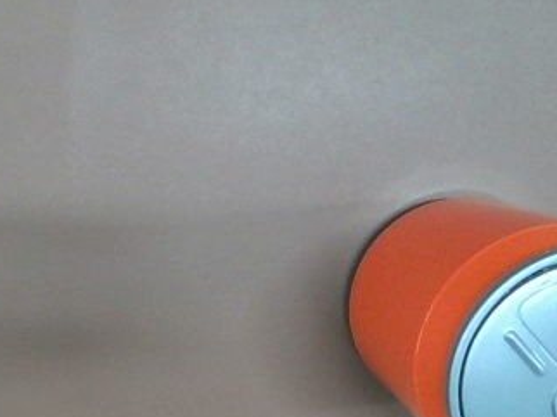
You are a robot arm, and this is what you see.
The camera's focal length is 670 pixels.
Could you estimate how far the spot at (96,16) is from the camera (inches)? The camera is 21.4 in from the spot at (96,16).
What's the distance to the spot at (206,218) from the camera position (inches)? That's 22.6 in.
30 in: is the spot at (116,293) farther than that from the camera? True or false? False
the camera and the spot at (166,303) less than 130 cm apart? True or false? True
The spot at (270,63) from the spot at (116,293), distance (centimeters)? About 23.2 cm apart.
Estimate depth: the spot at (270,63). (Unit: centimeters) 56.8 cm or so.
